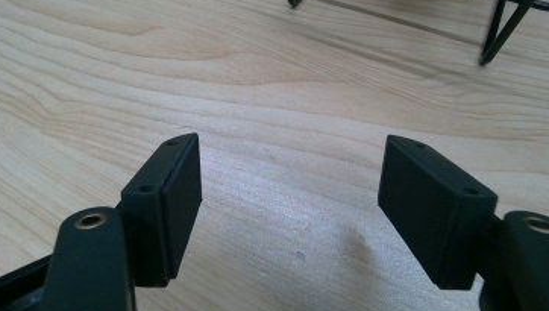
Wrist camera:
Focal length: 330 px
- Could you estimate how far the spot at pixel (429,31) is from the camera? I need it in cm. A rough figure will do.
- 18 centimeters.
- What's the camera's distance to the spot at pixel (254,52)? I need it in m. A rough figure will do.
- 0.17 meters.
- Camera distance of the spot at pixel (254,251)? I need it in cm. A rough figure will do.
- 12 centimeters.
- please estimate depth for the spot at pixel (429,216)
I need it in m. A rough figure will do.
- 0.08 meters.
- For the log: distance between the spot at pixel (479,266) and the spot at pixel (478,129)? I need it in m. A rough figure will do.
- 0.09 meters.
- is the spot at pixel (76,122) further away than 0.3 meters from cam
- No.
